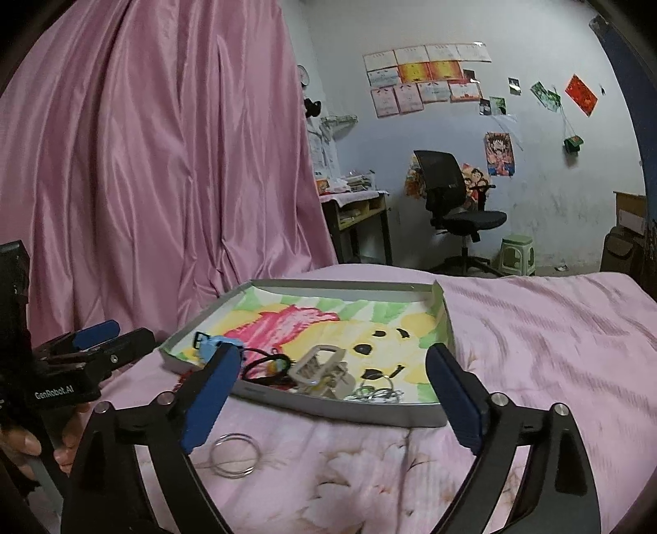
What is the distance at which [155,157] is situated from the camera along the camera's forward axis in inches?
19.85

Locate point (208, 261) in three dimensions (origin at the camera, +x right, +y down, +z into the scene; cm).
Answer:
(-44.5, -5.8, 85.0)

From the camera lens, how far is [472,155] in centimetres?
159.7

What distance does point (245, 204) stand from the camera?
0.948 meters

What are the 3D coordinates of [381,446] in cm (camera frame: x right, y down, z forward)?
(4.1, 13.5, 16.7)

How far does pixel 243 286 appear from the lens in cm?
45.7

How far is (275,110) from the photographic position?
103.8cm

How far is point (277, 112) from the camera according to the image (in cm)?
103.9

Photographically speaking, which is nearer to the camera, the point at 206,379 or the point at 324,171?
the point at 206,379

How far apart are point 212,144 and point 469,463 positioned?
3.570 feet

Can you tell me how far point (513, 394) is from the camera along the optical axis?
7.34 inches

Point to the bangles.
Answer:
(234, 454)

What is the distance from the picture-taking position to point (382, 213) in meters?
1.981

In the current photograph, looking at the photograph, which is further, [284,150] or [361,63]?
[361,63]

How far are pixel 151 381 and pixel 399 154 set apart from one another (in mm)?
2121

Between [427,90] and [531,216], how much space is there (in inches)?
52.45

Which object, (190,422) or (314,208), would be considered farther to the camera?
(314,208)

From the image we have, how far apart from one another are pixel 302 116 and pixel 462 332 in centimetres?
118.8
